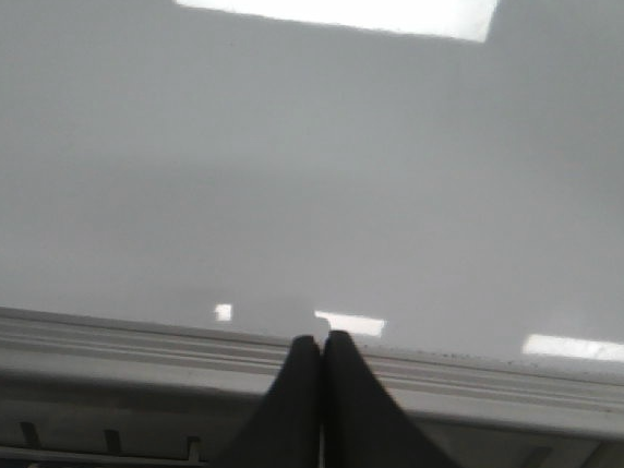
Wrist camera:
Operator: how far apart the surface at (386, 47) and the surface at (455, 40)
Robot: 26 mm
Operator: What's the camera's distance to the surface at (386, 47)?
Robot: 190 mm
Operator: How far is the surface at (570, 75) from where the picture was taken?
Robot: 196 mm
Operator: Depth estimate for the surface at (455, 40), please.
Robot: 193 mm
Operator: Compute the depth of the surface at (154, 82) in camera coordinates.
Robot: 183 mm
